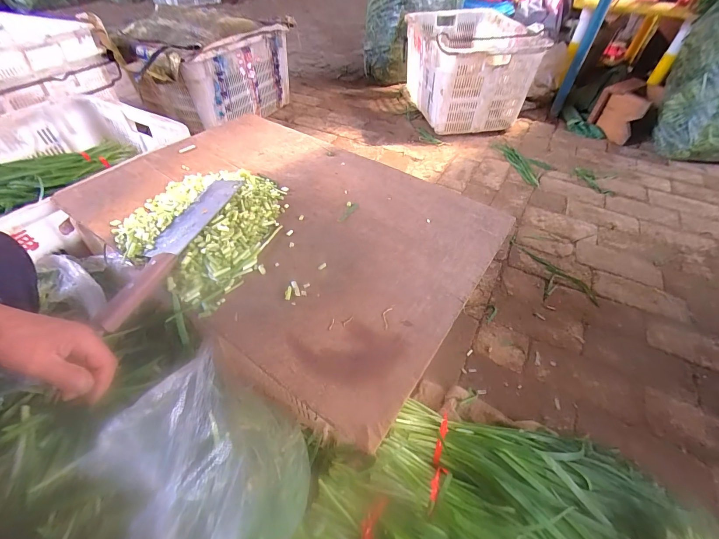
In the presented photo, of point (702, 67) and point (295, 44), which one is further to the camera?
point (295, 44)

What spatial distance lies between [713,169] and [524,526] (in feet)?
5.427

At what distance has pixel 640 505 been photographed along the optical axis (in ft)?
1.724

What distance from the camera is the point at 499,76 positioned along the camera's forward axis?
128.4 cm

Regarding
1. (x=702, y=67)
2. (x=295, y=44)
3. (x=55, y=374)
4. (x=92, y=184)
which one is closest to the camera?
(x=55, y=374)

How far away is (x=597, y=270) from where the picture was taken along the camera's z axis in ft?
3.166

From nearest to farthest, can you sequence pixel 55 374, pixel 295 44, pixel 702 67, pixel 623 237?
pixel 55 374 < pixel 623 237 < pixel 702 67 < pixel 295 44

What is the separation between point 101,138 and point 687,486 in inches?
63.83

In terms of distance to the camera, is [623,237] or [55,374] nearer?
[55,374]

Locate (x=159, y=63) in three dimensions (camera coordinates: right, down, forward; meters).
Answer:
(-0.756, -0.780, 1.218)

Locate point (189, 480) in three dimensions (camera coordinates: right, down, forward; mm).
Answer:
(-170, 211, 322)

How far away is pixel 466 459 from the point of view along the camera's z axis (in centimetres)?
55.4

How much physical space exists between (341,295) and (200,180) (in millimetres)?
369

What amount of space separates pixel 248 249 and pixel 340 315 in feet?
0.589

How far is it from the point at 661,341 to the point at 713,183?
934 mm

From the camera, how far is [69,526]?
321 millimetres

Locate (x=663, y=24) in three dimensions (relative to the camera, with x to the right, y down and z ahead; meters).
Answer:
(1.695, -1.367, 1.793)

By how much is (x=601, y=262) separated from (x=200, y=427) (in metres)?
1.132

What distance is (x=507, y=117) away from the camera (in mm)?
1453

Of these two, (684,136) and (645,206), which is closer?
(645,206)

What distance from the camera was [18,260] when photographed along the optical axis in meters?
0.441

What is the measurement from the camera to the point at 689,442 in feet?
2.158

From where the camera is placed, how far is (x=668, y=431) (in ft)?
2.204
